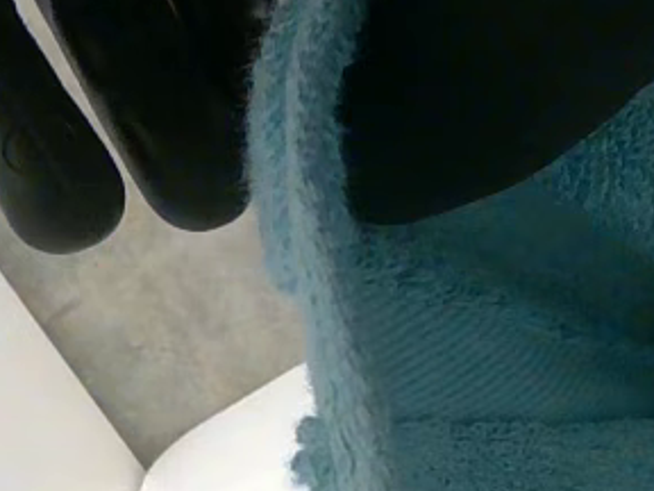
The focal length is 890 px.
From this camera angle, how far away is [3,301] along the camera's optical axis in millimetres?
643

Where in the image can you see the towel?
(639, 483)

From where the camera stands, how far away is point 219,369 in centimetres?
71.0

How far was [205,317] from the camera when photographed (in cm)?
70.0

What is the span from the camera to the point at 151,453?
2.369ft

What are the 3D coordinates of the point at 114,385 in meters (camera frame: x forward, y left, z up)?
(0.709, 0.170, -0.112)

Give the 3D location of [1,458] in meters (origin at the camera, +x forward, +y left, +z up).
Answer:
(0.523, 0.193, -0.126)

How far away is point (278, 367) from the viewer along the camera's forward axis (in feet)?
2.33

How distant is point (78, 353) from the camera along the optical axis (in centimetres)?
70.3

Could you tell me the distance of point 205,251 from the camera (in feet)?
2.26

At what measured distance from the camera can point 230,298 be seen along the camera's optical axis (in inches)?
27.47
